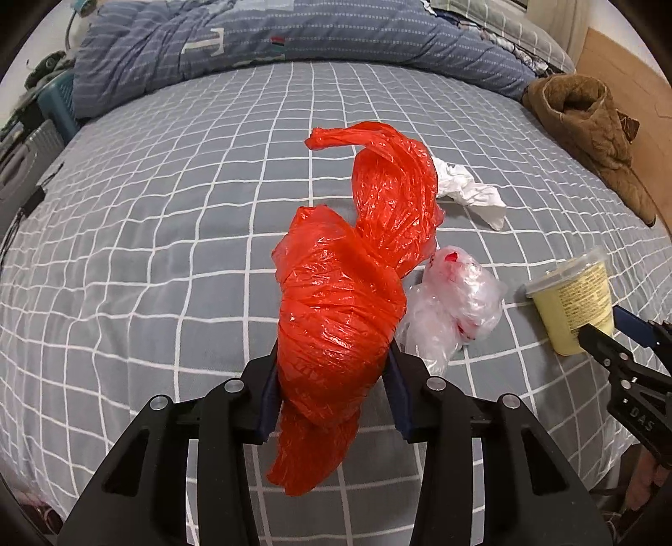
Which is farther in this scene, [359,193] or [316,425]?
[359,193]

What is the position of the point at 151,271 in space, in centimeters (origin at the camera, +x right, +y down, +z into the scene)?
(-15.5, -0.4, 18.0)

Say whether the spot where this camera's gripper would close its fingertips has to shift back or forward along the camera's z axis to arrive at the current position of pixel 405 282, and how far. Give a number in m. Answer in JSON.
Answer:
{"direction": "forward", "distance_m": 0.051}

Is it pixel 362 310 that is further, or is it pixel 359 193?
pixel 359 193

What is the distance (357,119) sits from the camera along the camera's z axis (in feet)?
1.066

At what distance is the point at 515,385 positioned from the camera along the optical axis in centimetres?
14.2

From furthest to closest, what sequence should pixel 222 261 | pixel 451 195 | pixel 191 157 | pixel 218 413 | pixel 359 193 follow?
pixel 191 157 → pixel 451 195 → pixel 222 261 → pixel 359 193 → pixel 218 413

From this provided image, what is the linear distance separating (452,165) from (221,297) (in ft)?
0.934

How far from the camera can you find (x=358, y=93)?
1.282 ft

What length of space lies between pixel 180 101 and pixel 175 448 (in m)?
0.635

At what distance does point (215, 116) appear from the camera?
332 mm

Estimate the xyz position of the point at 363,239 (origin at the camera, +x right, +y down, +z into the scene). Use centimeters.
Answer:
(1.1, -1.4, 9.9)

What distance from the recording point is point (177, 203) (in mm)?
216

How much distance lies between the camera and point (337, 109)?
34.2 centimetres

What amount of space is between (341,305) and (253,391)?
0.042 meters

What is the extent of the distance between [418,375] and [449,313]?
0.064 meters

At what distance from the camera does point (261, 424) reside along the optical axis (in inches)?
2.49

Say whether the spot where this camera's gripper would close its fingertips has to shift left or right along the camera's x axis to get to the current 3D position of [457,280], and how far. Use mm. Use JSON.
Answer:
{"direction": "right", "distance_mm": 68}

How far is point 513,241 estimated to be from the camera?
0.682ft

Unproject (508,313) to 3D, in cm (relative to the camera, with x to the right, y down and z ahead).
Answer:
(14.1, 3.0, 17.2)

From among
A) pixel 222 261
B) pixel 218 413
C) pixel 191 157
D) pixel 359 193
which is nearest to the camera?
pixel 218 413

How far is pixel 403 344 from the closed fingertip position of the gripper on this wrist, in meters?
0.038

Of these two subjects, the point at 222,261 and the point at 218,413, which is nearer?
the point at 218,413

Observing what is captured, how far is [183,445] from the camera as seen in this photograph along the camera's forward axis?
0.058m

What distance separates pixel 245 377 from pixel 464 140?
0.404 meters

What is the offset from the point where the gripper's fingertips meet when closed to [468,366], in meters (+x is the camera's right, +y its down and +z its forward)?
(0.094, 0.028, 0.023)

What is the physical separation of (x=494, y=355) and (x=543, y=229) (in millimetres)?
177
